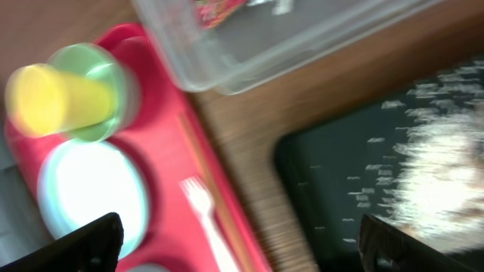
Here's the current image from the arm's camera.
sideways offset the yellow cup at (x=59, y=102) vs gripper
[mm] 190 to the left
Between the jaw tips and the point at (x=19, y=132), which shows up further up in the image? the point at (x=19, y=132)
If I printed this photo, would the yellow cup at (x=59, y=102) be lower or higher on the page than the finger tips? higher
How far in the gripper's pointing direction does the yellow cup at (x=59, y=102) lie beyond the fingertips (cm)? 17.2
